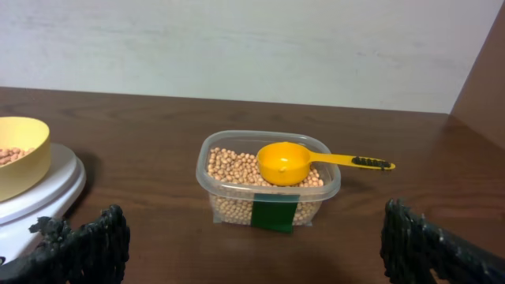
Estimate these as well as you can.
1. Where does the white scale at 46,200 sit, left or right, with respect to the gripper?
Left.
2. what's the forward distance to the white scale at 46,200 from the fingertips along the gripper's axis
Roughly 148 mm.
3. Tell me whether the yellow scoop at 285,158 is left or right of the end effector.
Right.
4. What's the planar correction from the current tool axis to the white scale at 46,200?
Left 221 mm; down 102 mm.
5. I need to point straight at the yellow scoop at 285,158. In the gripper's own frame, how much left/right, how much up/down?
Right 40 mm; down 73 mm.
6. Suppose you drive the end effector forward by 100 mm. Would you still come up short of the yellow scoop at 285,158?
Yep.
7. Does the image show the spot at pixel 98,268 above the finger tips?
Nope.
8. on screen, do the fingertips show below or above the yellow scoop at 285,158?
Below.
